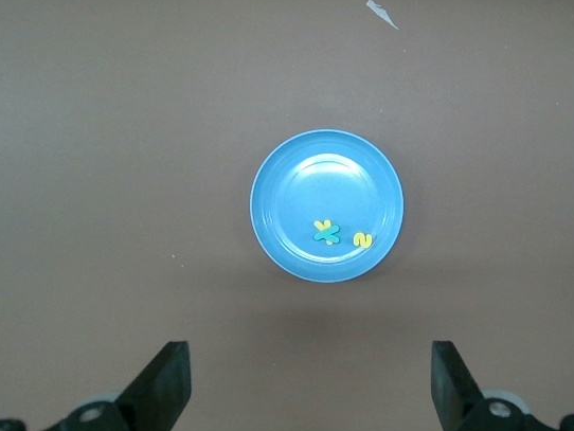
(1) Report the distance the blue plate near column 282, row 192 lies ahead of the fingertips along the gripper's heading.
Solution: Approx. 38.2 cm.
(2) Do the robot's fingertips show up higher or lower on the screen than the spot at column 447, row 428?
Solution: Higher.
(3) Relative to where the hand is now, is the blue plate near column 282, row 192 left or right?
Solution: Left.
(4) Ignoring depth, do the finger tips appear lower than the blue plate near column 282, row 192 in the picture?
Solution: Yes.
